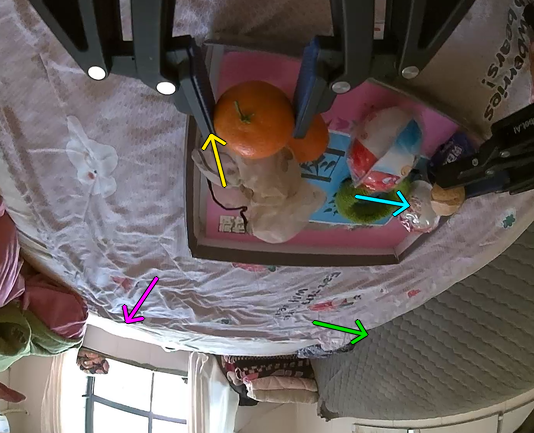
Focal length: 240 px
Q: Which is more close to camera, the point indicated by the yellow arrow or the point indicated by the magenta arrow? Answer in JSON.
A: {"result": "point indicated by the yellow arrow"}
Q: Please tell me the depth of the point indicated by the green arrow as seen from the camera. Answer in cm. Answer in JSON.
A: {"result_cm": 104.6}
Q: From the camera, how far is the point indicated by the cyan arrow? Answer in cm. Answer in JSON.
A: {"result_cm": 21.2}
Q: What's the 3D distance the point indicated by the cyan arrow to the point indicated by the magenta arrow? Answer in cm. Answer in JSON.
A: {"result_cm": 82.0}
